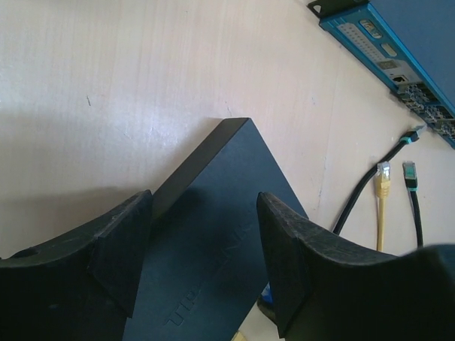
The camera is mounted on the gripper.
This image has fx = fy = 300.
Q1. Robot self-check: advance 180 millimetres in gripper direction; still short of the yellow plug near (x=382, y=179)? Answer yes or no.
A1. no

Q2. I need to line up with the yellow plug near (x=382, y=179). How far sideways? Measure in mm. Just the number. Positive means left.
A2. -193

